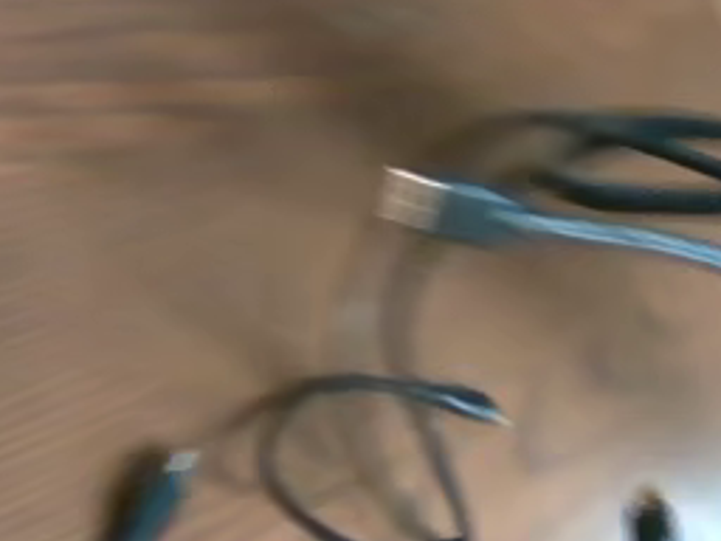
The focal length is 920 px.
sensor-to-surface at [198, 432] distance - 36.7 centimeters.
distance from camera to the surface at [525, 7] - 65.9 centimeters.
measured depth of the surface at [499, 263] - 52.6 centimeters.
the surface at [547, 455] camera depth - 48.9 centimeters.
